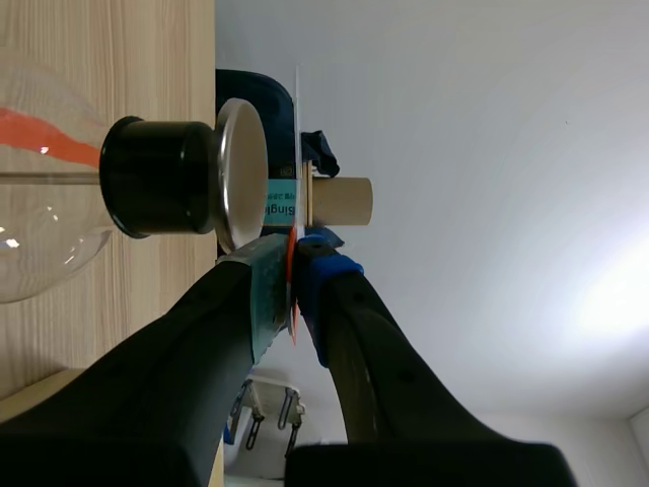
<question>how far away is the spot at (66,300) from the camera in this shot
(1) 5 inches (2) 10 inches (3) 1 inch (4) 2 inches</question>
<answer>2</answer>
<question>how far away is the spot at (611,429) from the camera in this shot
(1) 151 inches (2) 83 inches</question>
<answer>2</answer>
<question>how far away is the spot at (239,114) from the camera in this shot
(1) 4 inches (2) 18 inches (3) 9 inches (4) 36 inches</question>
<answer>1</answer>
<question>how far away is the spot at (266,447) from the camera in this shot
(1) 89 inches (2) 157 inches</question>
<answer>1</answer>
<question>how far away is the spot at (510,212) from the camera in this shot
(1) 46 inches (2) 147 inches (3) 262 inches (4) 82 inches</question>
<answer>1</answer>
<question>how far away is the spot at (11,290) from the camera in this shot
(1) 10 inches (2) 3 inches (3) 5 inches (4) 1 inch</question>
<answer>3</answer>
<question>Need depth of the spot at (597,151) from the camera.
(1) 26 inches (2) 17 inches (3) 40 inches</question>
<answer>3</answer>
